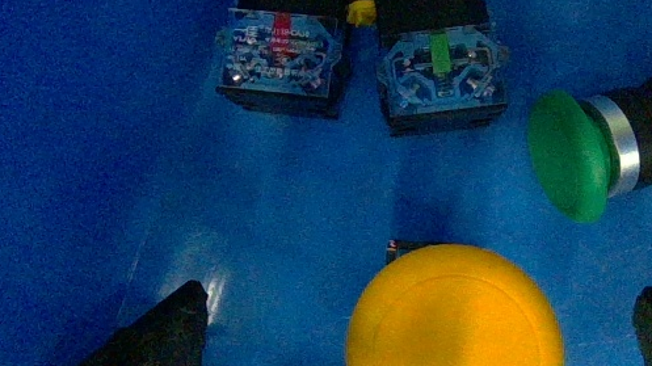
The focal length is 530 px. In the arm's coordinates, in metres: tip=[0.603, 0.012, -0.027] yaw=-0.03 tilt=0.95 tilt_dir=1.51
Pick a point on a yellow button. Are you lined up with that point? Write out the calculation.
Yellow button: at (455, 353)
Spot straight below the gripper: (412, 292)
Error right in the image ≈ 0.005 m
Error up in the image ≈ -0.012 m
Image right, in the arm's axes = (cos(yaw), sin(yaw)) = (cos(-0.03), sin(-0.03)) = (1.000, -0.030)
Image up, in the arm's axes = (-sin(yaw), cos(yaw)) = (0.030, 1.000)
Move = error right · image right + error up · image up = 0.005 · (1.000, -0.030) + (-0.012) · (0.030, 1.000) = (0.005, -0.012) m
Target = tip + move = (0.603, 0.012) + (0.005, -0.012) = (0.608, 0.000) m
Length of the move = √(0.005² + (-0.012)²) = 0.013 m
Lined up (within 0.02 m)? 0.013 < 0.02, so yes
